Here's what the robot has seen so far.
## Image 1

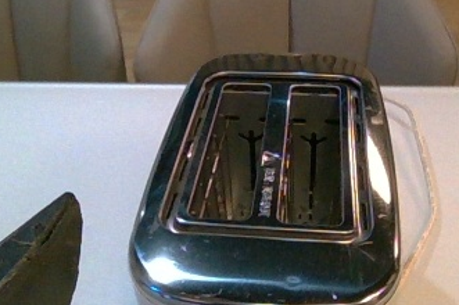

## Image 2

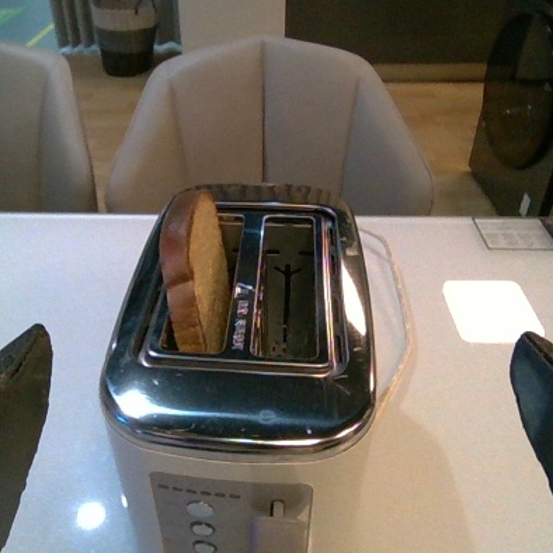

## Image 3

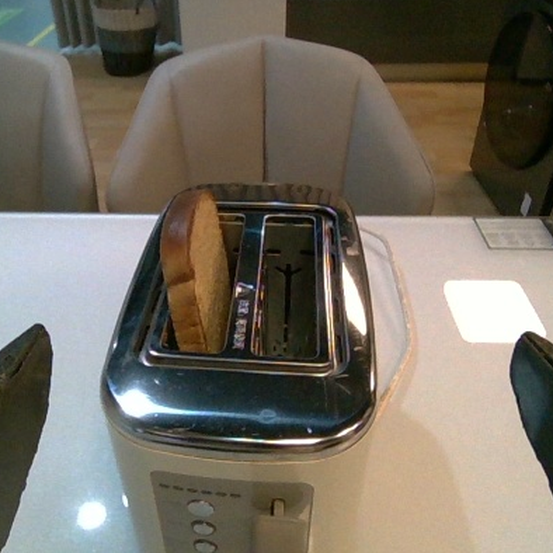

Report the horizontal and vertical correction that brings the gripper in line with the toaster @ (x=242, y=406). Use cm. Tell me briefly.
It needs 0.5 centimeters left and 14.9 centimeters down.
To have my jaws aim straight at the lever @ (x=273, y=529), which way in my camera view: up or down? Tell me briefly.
Direction: down.
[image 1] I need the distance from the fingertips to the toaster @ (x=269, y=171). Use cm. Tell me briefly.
24.6 centimeters in a straight line.
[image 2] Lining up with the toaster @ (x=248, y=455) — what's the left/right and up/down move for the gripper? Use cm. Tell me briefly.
You'd go 0.1 centimeters left and 15.9 centimeters down.
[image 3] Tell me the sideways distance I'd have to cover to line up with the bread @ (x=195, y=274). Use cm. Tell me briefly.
3.2 centimeters left to line up with the bread @ (x=195, y=274).
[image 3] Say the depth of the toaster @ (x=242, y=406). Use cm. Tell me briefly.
Around 27.8 centimeters.
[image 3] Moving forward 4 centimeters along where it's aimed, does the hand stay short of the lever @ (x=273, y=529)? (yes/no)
yes
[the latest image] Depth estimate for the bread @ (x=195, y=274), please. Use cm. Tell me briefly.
The bread @ (x=195, y=274) sits about 33.3 centimeters away.
